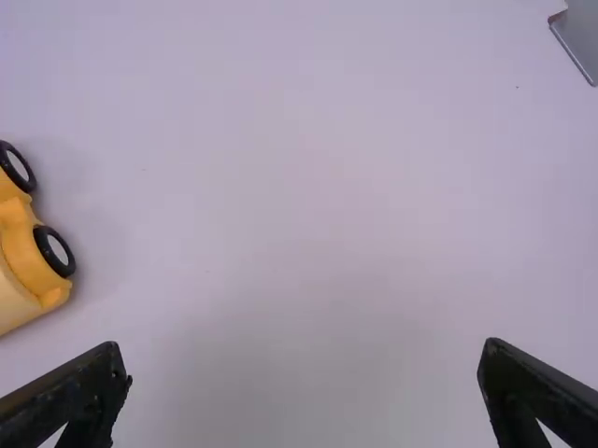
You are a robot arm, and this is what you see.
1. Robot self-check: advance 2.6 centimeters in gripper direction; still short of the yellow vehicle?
Yes
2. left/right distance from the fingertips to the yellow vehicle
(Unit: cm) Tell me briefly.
Estimate: 11 centimeters left.
